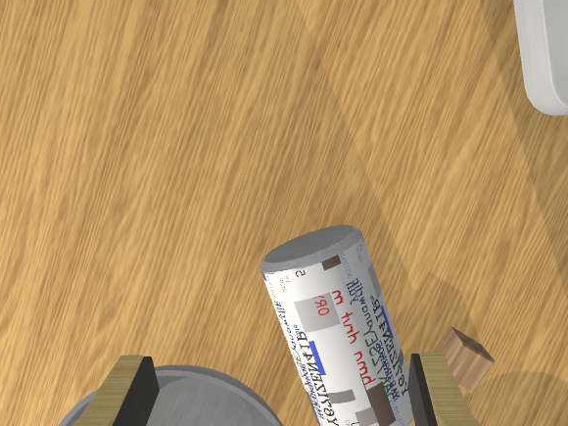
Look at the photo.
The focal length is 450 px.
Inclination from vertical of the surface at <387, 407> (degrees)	66
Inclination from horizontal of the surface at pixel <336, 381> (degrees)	15
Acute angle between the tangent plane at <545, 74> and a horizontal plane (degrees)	90
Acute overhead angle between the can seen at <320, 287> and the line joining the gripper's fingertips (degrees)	72
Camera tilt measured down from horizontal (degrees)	79
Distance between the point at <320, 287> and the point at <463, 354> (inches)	5
